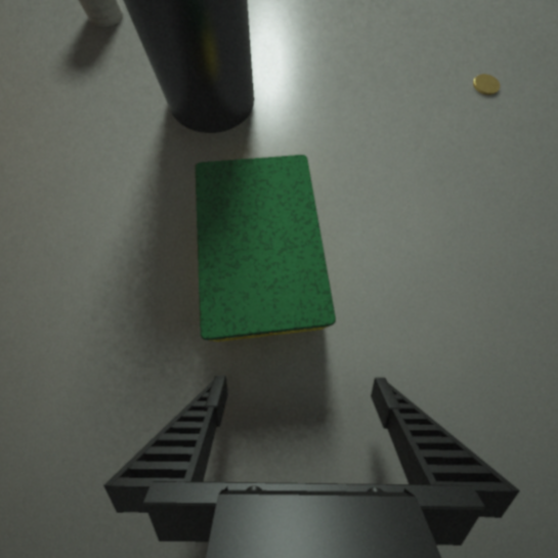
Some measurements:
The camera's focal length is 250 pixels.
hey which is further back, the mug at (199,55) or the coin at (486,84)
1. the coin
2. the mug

1.

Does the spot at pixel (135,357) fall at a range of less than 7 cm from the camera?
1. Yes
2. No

2.

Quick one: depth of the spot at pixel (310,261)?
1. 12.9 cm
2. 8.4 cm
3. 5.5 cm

1.

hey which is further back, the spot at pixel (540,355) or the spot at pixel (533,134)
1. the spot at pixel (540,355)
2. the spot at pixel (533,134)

2.

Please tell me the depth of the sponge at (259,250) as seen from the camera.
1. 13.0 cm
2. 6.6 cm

1.

